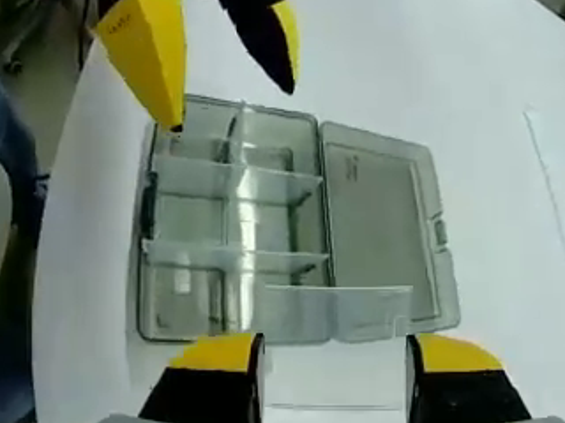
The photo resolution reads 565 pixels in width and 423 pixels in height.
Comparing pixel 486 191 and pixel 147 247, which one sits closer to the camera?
pixel 147 247

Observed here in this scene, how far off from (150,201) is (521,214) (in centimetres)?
40.4

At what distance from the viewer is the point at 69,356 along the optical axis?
0.20 meters

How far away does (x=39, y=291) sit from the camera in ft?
0.69

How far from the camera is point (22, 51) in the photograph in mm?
1044

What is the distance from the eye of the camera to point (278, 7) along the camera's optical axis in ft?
0.57

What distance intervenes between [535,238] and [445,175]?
0.16 meters

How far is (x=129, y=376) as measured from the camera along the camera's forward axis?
0.701 feet

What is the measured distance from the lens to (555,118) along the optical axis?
0.51 m

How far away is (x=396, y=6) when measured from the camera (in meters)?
0.45

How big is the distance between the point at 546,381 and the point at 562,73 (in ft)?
2.21

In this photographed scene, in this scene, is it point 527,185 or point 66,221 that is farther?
point 527,185

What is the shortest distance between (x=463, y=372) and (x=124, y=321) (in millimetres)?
211

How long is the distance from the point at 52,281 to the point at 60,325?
30 millimetres

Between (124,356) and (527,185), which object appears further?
(527,185)

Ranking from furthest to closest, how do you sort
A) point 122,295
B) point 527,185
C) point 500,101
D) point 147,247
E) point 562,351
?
point 500,101 → point 527,185 → point 562,351 → point 122,295 → point 147,247

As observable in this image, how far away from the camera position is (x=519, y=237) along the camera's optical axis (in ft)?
1.21

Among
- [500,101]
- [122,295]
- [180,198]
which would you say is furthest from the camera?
[500,101]

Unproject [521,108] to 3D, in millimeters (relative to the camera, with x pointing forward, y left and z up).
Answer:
(474, -367, 153)

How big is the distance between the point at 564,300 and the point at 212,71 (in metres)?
0.48

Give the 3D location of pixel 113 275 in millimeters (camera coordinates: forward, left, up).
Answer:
(233, 114, -46)

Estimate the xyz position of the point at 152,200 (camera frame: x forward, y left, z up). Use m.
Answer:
(0.219, 0.080, 0.006)

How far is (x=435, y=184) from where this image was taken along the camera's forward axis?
0.31 meters
